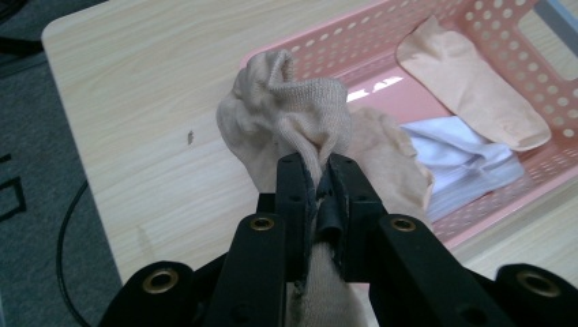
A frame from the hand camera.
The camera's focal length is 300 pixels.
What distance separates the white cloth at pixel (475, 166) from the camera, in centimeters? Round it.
approximately 28 cm
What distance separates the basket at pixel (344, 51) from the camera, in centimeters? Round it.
approximately 31 cm
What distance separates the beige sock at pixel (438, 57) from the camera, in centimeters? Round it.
approximately 34 cm
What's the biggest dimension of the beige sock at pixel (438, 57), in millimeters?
approximately 177 mm
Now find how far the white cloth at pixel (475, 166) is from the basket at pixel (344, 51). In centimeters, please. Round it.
approximately 17 cm
